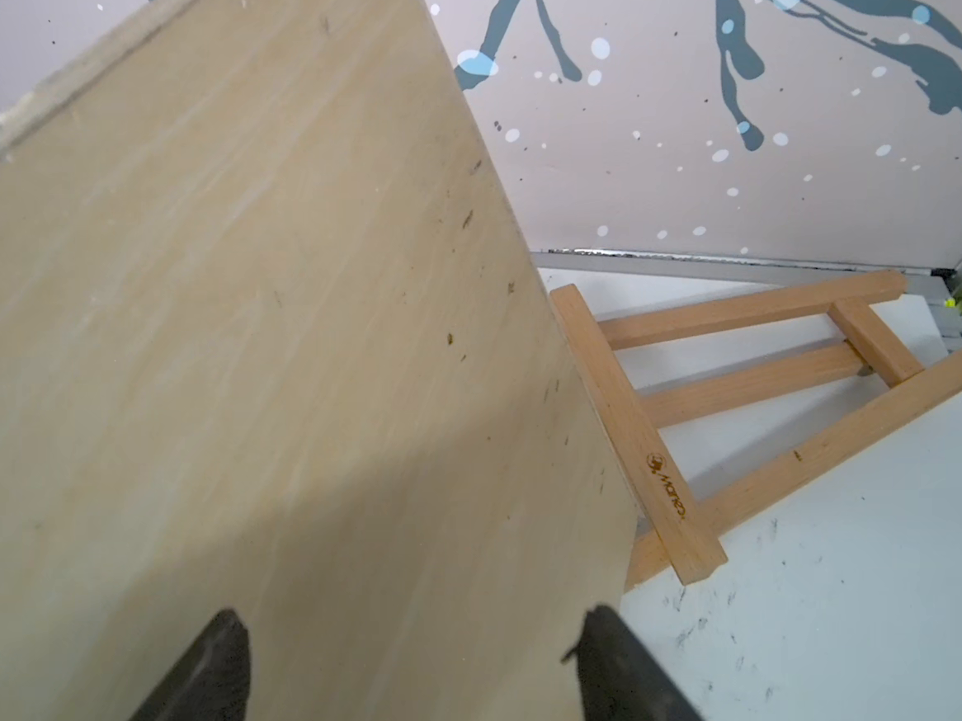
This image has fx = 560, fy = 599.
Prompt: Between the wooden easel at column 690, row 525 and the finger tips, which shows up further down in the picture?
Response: The finger tips.

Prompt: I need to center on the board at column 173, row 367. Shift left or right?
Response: Left.

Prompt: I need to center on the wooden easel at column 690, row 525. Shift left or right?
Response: Right.

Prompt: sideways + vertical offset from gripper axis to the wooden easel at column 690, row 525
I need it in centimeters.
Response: Right by 14.7 cm, down by 13.8 cm.

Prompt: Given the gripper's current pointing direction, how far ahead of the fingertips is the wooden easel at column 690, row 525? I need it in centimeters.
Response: 16.0 cm.

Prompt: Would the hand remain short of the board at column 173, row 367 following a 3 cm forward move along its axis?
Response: No.

